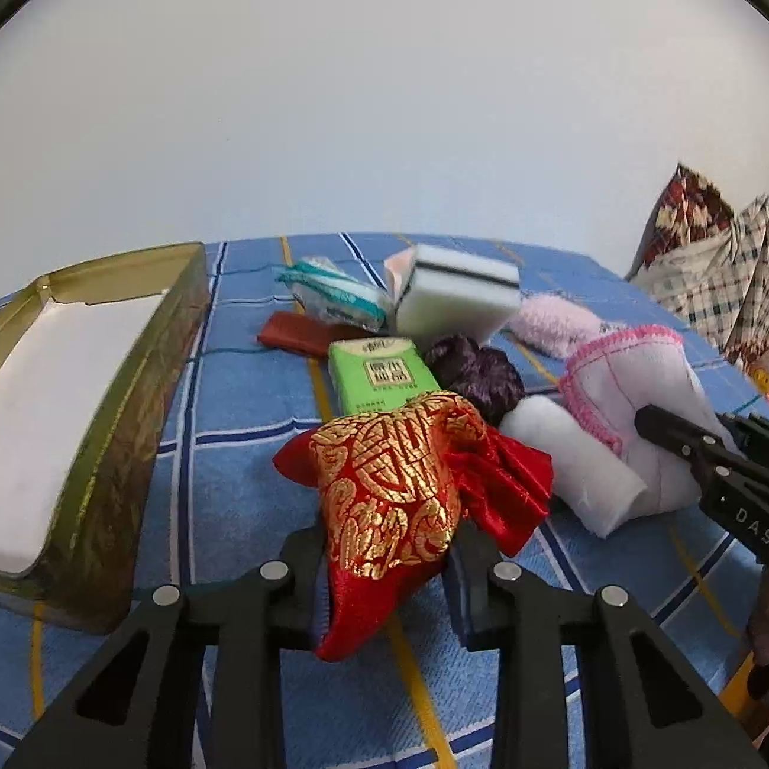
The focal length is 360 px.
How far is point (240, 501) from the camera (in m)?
0.135
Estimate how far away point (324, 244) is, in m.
0.366
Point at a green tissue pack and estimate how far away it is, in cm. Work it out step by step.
Location: (377, 375)
Edge pixels: (332, 379), (427, 369)
Size in pixels = sqrt((427 - 332)^2 + (379 - 369)^2) = 96 px
Actual size ≈ 4.4 cm
Depth = focal length * actual size / size in pixels = 360 * 4.4 / 96 = 16.5 cm
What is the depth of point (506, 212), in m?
0.459
